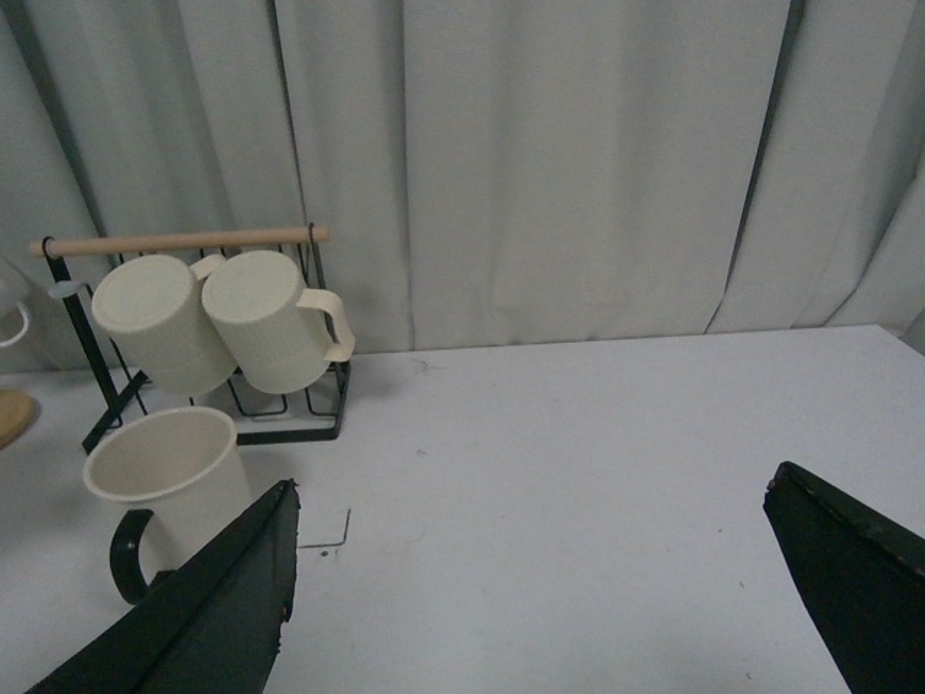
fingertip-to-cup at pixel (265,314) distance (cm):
35.2
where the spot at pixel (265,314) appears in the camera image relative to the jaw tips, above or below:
above
